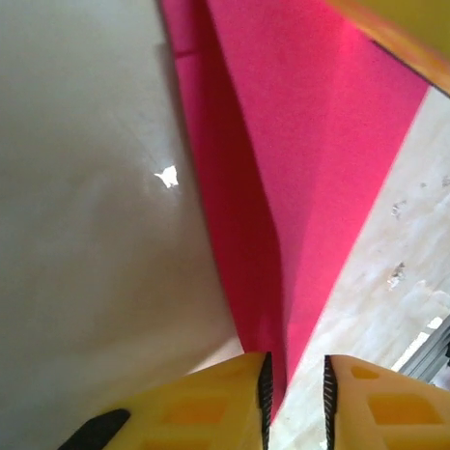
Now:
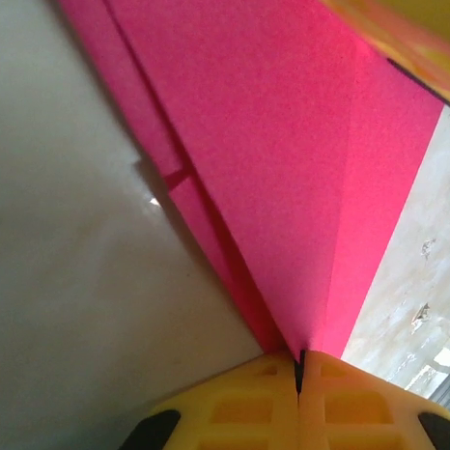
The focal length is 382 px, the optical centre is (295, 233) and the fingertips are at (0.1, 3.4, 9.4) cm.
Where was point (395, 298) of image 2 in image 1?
[368, 256]
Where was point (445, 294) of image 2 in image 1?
[421, 254]
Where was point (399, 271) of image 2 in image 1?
[370, 231]
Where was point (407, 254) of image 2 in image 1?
[378, 214]
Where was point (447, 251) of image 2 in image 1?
[419, 212]
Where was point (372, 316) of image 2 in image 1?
[346, 271]
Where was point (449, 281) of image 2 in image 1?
[424, 242]
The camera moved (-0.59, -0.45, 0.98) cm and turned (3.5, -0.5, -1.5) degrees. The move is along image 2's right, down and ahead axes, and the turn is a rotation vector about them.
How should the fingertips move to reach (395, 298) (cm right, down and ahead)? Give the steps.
Same point in image 1: (368, 256)
Lens distortion: small
Without the rotation = (368, 256) rotated by (-3.5, 0.5, 1.5) degrees = (371, 282)
Shift in x = 371 − 395 = -24 px
Pixels from centre = 371 − 295 = 76 px
Depth = (focal length × move right − pixels from centre × move ahead) / shift = (382 × (-0.59) − 76 × 0.98) / (-24) = (-225.38 − 74.48) / (-24) = -299.86 / (-24) = 12.5 cm
Right of the camera = (x − centre x) × depth / focal length = (395 − 295) × 12.5 / 382 = 3.3 cm
Down from the camera = (y − centre y) × depth / focal length = (298 − 233) × 12.5 / 382 = 2.1 cm
Offset = (right, down, depth) − fingertips = (3.3, 2.1, 12.5) − (0.1, 3.4, 9.4) = (3.2, -1.3, 3.1) cm
Would the fingertips close on that exact spot? no
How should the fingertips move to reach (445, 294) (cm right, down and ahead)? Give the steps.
Same point in image 1: (421, 254)
Lens distortion: small
Without the rotation = (421, 254) rotated by (-3.5, 0.5, 1.5) degrees = (425, 281)
Shift in x = 425 − 445 = -20 px
Pixels from centre = 425 − 295 = 130 px
Depth = (focal length × move right − pixels from centre × move ahead) / shift = (382 × (-0.59) − 130 × 0.98) / (-20) = (-225.38 − 127.4) / (-20) = -352.78 / (-20) = 17.6 cm
Right of the camera = (x − centre x) × depth / focal length = (445 − 295) × 17.6 / 382 = 6.9 cm
Down from the camera = (y − centre y) × depth / focal length = (294 − 233) × 17.6 / 382 = 2.8 cm
Offset = (right, down, depth) − fingertips = (6.9, 2.8, 17.6) − (0.1, 3.4, 9.4) = (6.8, -0.6, 8.2) cm
Would the fingertips close on that exact spot? no
